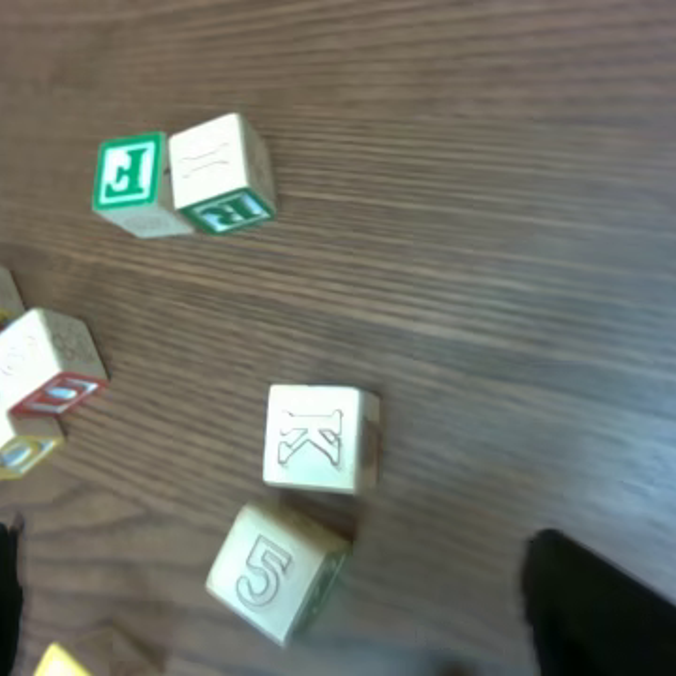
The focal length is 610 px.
How far apart sideways are the gripper tips and the number cube near 132,188, and in what direction?
=> left by 0.060 m
What planar move lines the claw up with the bird cube near 224,188, no forward motion?
=> left by 0.023 m, then up by 0.029 m
how far do the fingers have to go forward to get to the bird cube near 224,188
=> 0.146 m
Estimate how much forward motion is left before the fingertips come level with the number cube near 132,188.
=> 0.163 m
